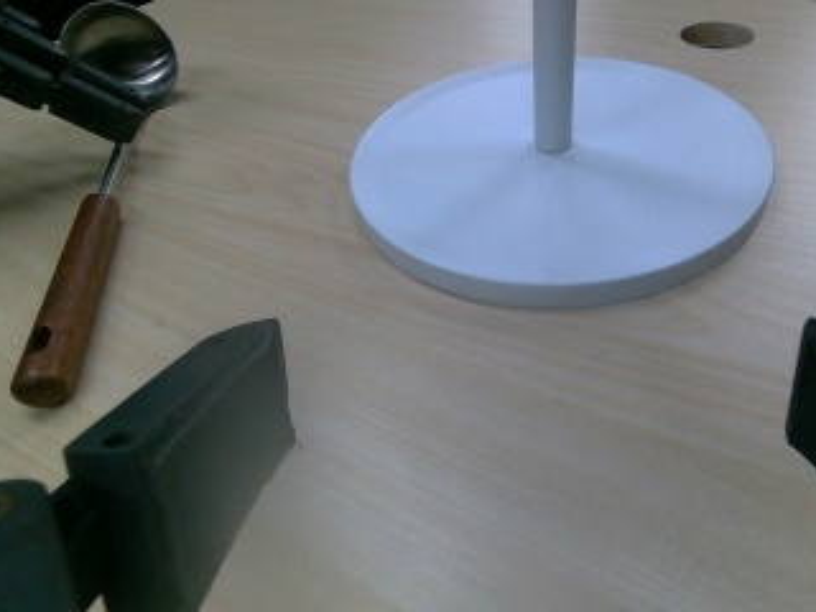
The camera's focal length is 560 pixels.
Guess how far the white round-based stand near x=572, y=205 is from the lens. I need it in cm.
It's roughly 24.4 cm from the lens.

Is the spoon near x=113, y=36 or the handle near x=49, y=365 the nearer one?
That would be the handle.

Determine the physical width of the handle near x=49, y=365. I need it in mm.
About 20 mm, judging by the image.

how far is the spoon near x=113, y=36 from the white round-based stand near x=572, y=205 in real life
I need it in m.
Just about 0.349 m.

